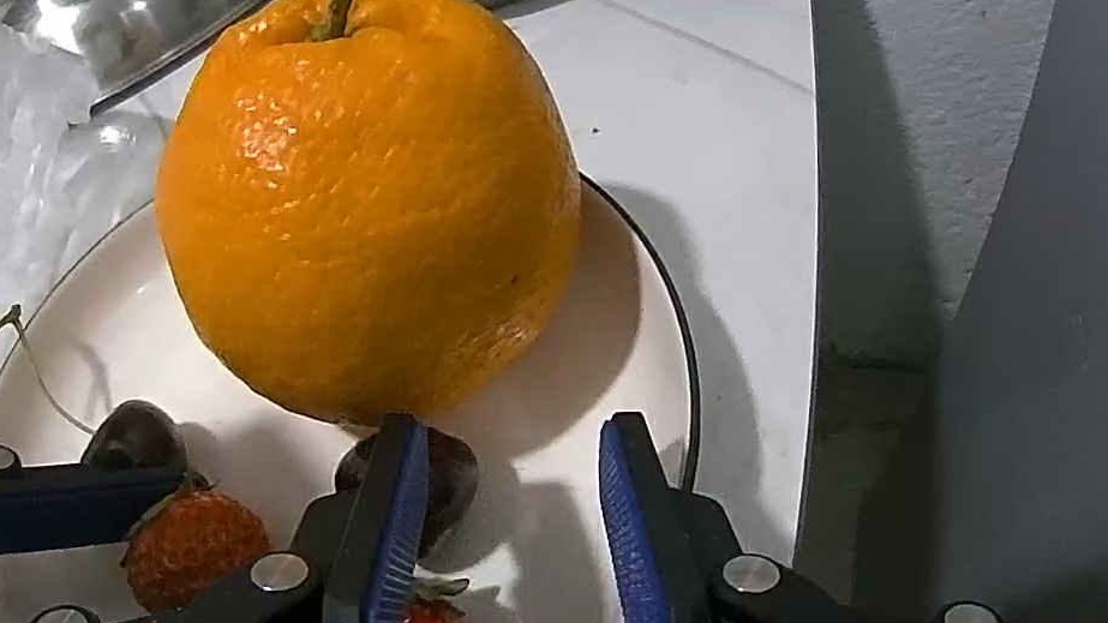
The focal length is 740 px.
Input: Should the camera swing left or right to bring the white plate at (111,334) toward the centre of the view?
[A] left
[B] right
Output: A
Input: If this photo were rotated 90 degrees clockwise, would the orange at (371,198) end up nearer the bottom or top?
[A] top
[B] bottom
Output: A
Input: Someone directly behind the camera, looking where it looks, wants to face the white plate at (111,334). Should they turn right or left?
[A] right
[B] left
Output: B
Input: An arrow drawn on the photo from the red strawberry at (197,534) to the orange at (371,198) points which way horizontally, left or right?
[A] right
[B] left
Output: A
